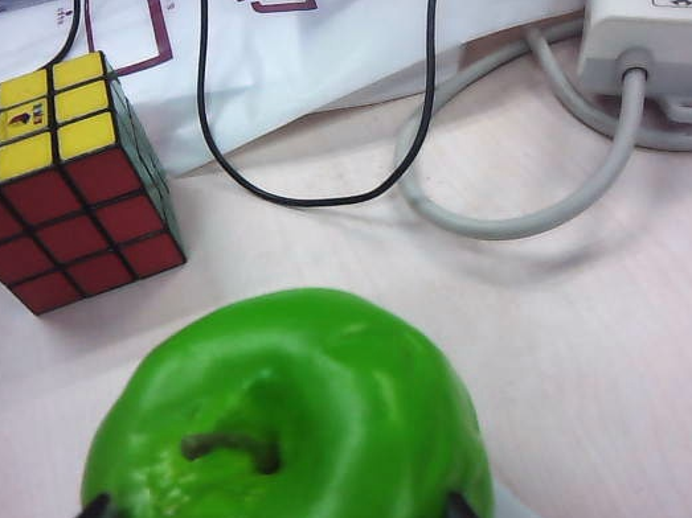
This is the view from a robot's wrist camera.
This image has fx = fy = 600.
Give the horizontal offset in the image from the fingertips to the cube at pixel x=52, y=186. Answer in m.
Should be 0.079 metres to the left.
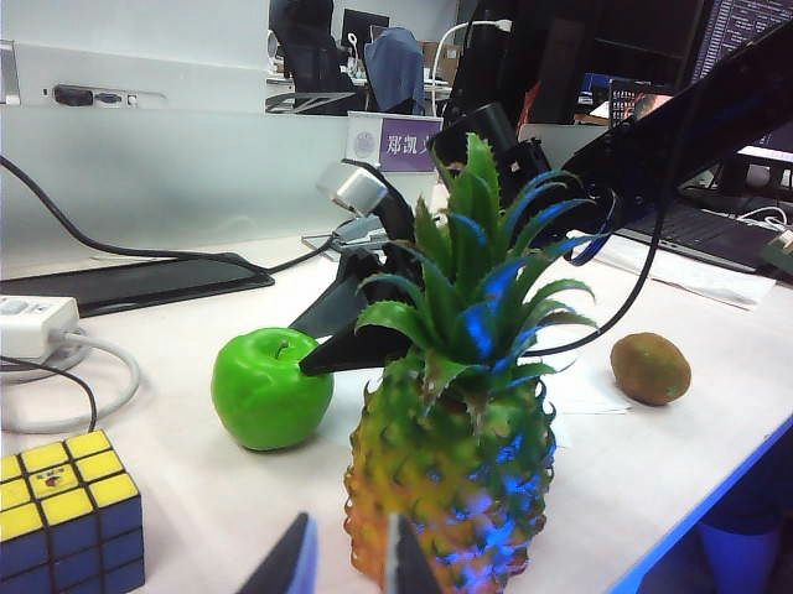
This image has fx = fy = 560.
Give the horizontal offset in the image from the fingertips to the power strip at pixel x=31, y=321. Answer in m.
Should be 0.266 metres to the left.
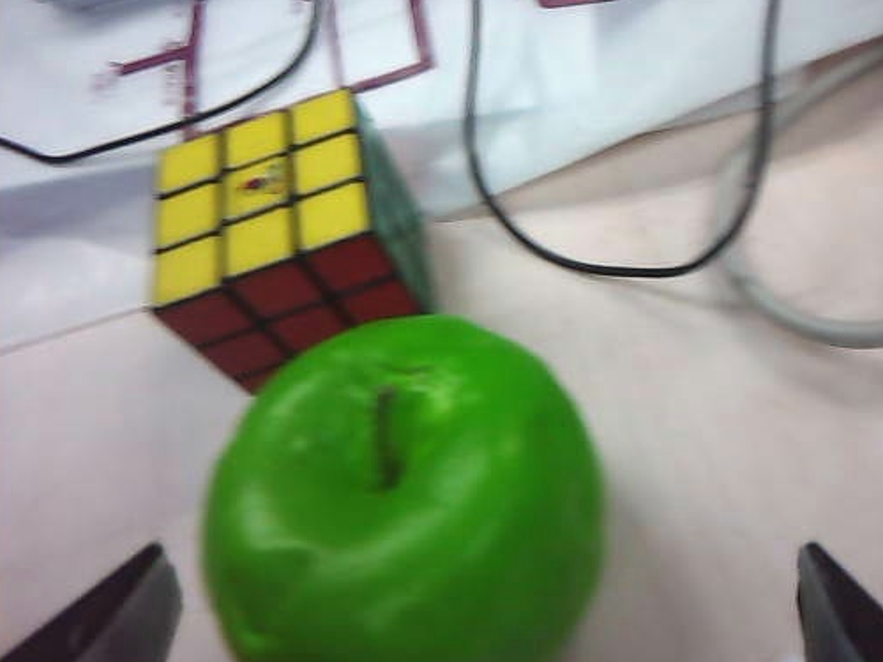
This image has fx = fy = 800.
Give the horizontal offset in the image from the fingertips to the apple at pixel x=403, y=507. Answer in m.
Should be 0.018 metres to the left.
